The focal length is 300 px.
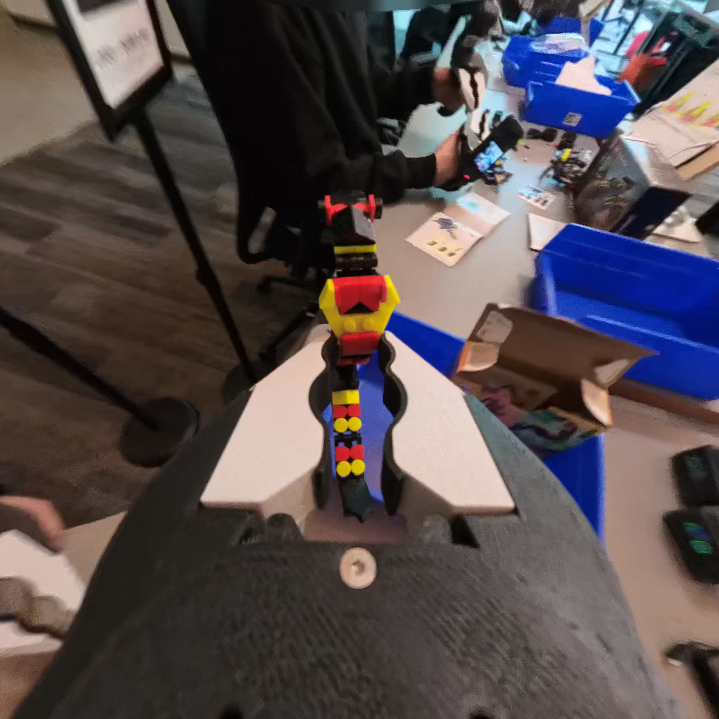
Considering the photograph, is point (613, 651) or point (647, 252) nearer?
point (613, 651)

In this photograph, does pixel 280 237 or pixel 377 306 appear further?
pixel 280 237

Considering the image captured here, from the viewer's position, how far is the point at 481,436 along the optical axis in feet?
0.259

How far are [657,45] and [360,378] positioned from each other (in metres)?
5.331

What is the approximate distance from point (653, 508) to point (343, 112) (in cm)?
79.6

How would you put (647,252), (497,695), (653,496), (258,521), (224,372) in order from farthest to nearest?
1. (224,372)
2. (647,252)
3. (653,496)
4. (258,521)
5. (497,695)

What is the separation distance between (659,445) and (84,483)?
143.7cm

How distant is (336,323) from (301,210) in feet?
2.052

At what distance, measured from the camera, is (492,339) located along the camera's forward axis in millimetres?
295

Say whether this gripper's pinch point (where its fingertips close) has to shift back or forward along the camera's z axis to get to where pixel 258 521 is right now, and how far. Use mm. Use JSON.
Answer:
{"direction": "back", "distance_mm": 90}

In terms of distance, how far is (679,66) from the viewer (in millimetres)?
2917

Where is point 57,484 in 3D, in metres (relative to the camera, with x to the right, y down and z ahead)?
(-0.951, 0.394, 0.948)

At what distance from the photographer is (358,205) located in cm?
12.3

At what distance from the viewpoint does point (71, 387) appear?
1.104 metres

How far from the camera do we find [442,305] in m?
0.510

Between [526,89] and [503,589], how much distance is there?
4.922ft

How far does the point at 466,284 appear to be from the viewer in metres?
0.542

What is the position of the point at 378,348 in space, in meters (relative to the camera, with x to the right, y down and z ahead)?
(0.008, -0.005, 0.134)

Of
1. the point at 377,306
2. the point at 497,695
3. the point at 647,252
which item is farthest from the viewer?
the point at 647,252

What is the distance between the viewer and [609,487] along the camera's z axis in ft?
1.321

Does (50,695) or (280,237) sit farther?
(280,237)

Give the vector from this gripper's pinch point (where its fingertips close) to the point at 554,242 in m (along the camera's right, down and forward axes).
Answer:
(0.337, -0.187, 0.369)

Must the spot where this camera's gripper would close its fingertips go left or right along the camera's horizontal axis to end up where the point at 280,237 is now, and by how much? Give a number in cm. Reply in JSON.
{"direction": "left", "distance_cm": 22.9}

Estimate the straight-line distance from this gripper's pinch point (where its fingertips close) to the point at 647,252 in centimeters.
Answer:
60.5

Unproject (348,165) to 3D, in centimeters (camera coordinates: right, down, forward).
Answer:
(-2.2, -37.9, 58.8)

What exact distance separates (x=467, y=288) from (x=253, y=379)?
2.699 feet

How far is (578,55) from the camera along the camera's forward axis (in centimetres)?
106.9
